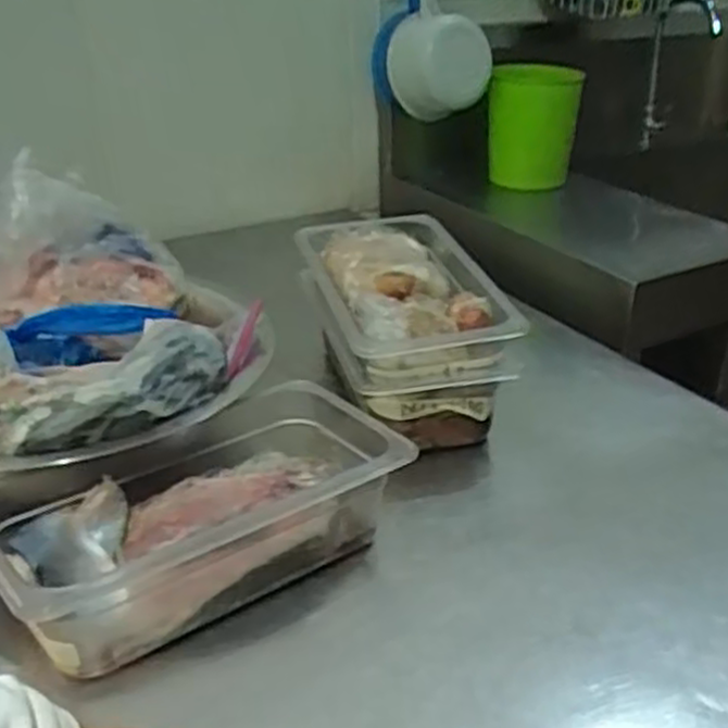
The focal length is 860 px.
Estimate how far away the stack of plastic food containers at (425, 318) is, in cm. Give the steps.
Endpoints: (297, 231), (486, 439)
True span ≈ 31.1 cm
Span in the image = √((486 - 297)² + (439 - 231)²) = 281 px
Distance = focal length × true span / span in the image = 860 × 31.1 / 281 = 95.2 cm
